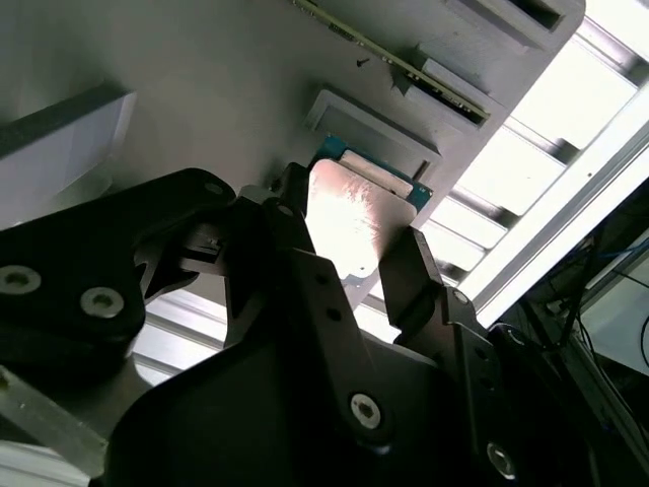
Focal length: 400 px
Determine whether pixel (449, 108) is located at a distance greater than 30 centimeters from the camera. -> no
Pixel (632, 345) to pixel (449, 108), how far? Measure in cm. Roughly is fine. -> 143 centimeters
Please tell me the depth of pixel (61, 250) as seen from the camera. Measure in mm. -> 72 millimeters
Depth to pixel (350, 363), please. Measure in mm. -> 72 millimeters
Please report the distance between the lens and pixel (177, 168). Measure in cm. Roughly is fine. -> 19 centimeters
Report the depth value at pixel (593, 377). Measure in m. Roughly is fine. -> 0.97 meters
